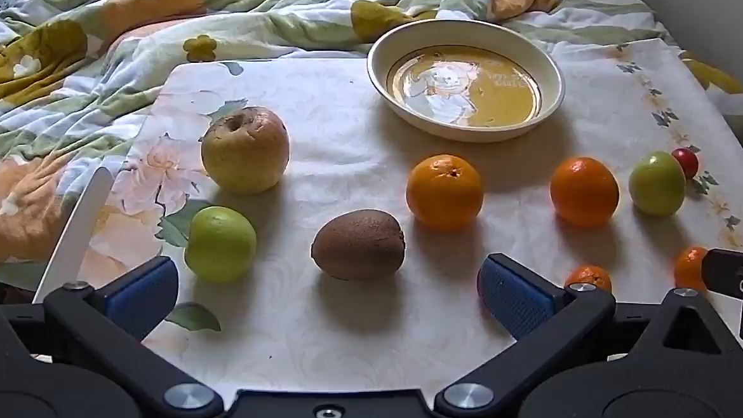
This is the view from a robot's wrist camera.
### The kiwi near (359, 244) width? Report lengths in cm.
6.1

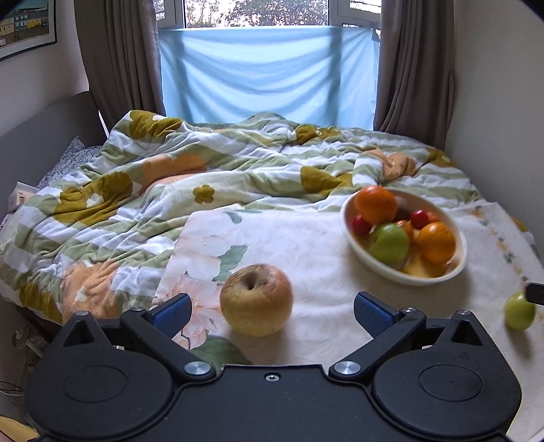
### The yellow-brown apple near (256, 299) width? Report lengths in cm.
6.6

